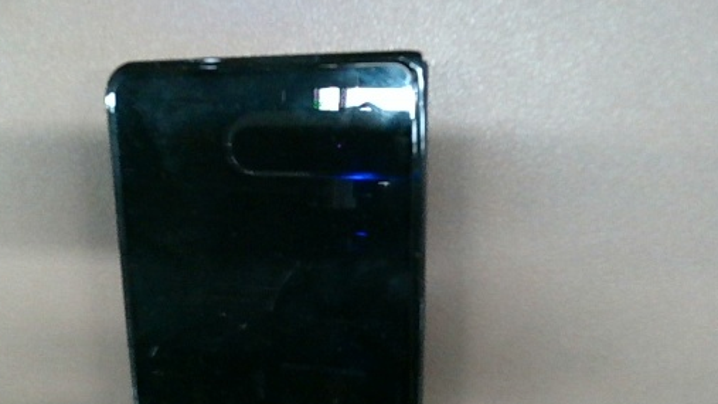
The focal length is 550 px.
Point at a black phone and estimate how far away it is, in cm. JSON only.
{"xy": [269, 173], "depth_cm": 11.7}
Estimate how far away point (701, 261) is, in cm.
13.1
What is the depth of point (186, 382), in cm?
13.0
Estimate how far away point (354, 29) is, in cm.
12.6
